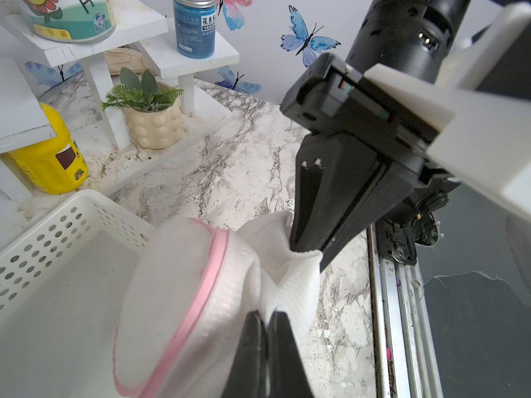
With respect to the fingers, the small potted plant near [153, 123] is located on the left.
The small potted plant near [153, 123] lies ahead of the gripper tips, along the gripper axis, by 36.3 centimeters.
